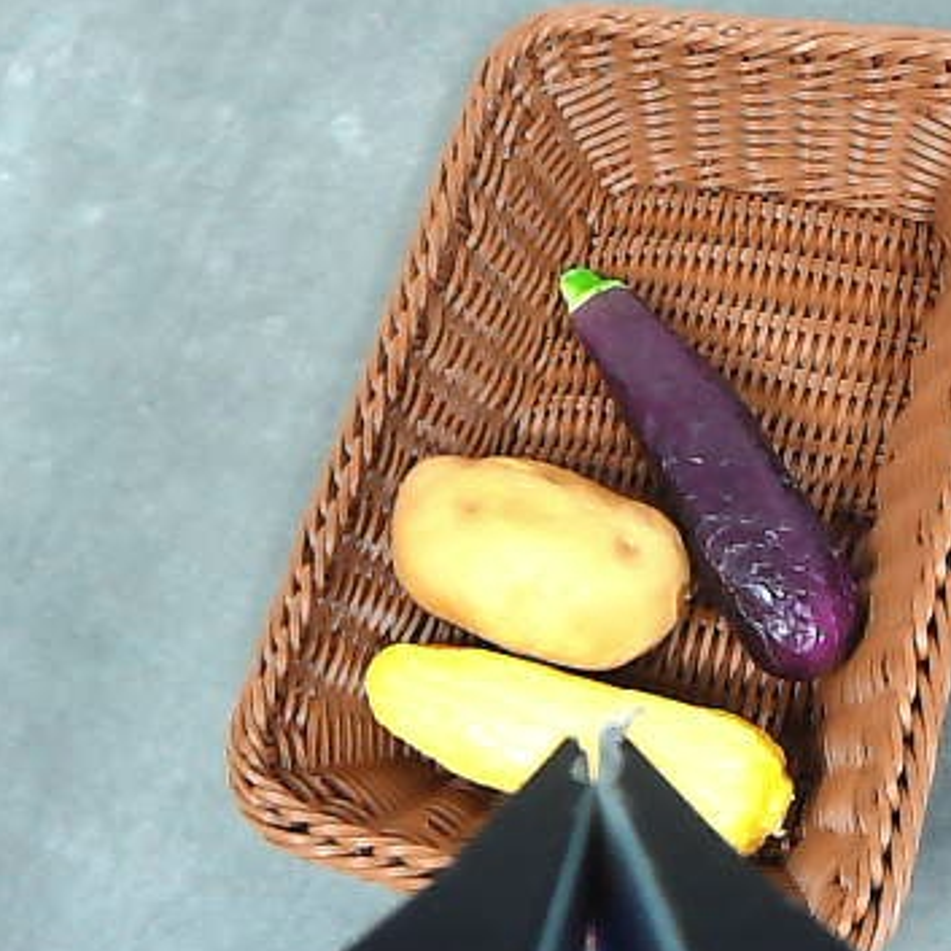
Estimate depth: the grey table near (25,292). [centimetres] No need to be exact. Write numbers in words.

fifty centimetres

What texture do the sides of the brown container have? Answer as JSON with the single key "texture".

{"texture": "woven"}

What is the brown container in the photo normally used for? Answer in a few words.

Holding or carrying things

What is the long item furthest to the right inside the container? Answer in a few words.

A purple eggplant

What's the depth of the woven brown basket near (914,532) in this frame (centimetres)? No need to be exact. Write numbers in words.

thirty-five centimetres

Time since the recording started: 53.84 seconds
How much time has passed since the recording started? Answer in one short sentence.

53.84 seconds have passed since the recording started.

